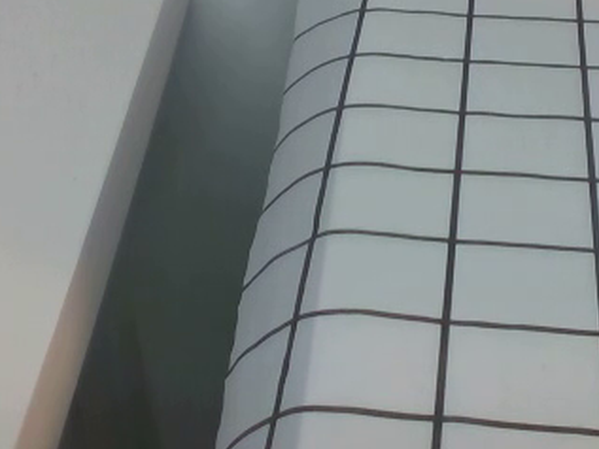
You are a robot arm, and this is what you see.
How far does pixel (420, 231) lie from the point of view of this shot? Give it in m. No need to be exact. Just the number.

0.38

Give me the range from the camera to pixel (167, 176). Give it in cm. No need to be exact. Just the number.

67

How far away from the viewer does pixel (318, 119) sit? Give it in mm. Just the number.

445

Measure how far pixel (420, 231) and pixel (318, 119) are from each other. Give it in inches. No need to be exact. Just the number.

3

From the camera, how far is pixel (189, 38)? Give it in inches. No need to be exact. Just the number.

24

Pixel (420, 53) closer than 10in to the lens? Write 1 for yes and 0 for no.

0

